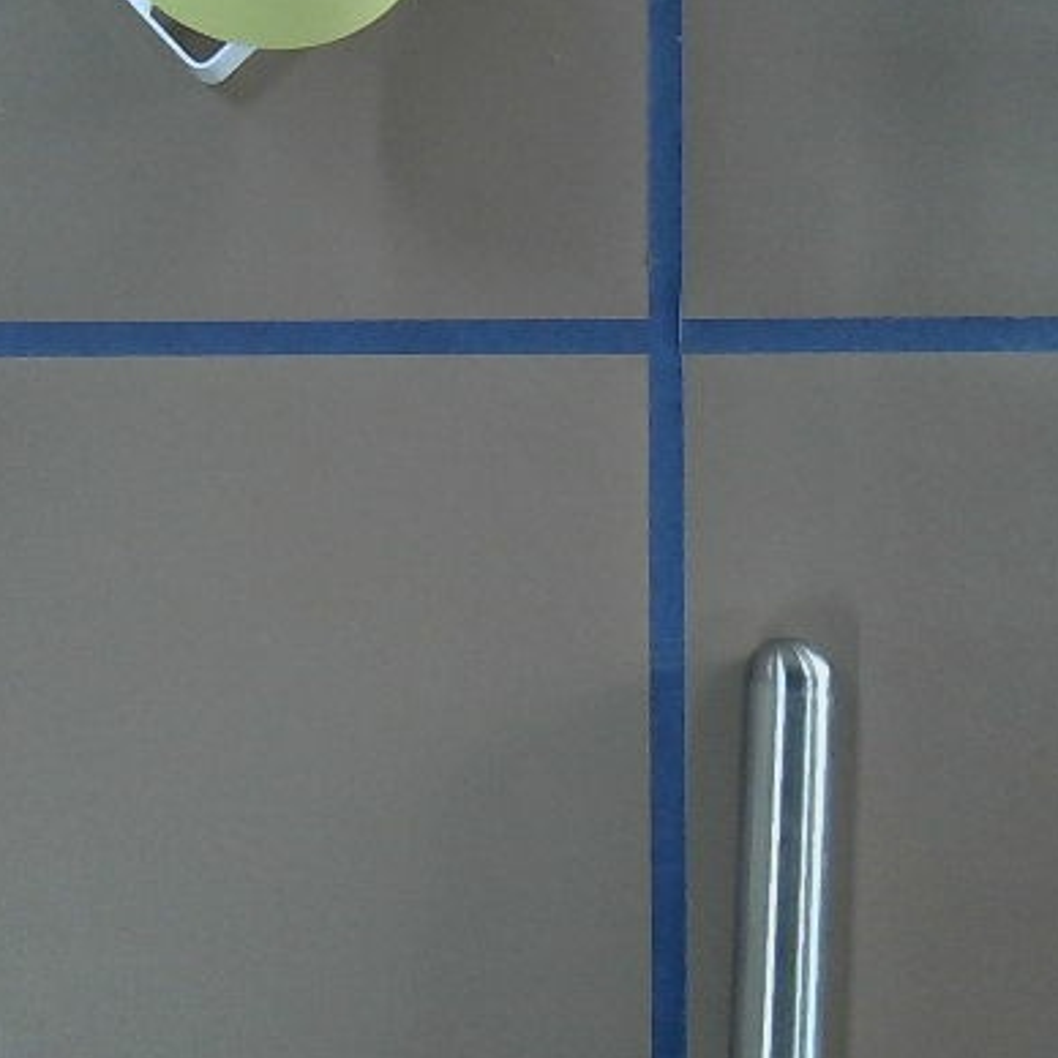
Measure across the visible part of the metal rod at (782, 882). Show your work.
True size ≈ 2.4 cm
Edges: (740, 881), (827, 884)
Size in pixels = √((827 - 740)² + (884 - 881)²) = 87 px
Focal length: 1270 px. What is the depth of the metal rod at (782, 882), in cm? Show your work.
Distance from the camera = focal length × true size / size in pixels = 1270 × 2.4 / 87 = 35.0 cm
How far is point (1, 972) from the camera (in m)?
0.357
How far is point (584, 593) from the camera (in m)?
0.355
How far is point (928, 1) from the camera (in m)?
0.356
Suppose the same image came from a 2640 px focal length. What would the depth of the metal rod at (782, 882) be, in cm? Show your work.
Distance from the camera = focal length × true size / size in pixels = 2640 × 2.4 / 87 = 72.8 cm
